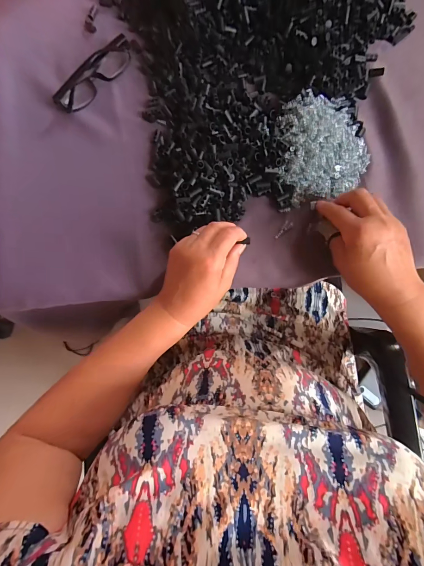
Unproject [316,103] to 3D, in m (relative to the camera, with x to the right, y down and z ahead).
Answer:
(0.132, -0.227, 0.365)

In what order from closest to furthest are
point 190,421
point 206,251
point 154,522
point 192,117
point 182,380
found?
point 154,522, point 190,421, point 206,251, point 182,380, point 192,117

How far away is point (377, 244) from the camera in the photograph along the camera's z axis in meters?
0.296

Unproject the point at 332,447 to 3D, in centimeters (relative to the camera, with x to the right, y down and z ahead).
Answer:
(9.4, 12.9, 22.6)

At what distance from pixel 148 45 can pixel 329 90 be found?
26.6 centimetres

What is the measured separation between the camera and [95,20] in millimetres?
434

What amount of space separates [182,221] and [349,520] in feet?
1.058

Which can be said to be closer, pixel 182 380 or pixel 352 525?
pixel 352 525

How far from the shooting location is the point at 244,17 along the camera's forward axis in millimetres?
395

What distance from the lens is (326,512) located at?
0.197 meters

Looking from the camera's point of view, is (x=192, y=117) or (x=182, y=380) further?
(x=192, y=117)

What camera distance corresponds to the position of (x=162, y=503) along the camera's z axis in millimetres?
187

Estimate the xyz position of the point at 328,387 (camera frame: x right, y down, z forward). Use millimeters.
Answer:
(139, 124, 342)

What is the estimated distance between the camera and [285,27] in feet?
1.262

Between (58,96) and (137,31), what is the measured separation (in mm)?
155

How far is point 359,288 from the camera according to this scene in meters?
0.324

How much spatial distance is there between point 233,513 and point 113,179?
1.287ft

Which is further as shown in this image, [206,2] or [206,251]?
[206,2]

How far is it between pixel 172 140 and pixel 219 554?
41.3cm

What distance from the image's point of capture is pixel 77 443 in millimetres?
296

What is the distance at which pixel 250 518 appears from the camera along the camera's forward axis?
18.9cm

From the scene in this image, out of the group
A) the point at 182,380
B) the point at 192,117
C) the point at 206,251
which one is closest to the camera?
the point at 206,251

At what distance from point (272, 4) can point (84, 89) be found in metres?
0.281
